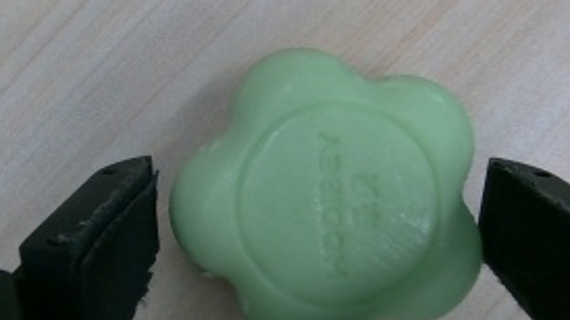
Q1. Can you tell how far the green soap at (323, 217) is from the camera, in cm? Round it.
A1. 8 centimeters.

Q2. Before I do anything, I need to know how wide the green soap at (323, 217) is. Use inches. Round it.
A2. 2 inches.

